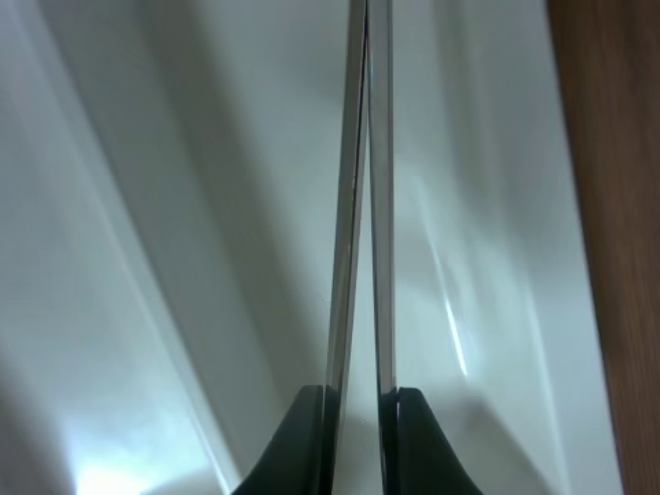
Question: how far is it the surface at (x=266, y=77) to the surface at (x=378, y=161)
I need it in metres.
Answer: About 0.051 metres.

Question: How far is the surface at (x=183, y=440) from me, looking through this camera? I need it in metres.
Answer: Around 0.173 metres.

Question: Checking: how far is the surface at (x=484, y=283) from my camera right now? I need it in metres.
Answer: I'd estimate 0.176 metres.

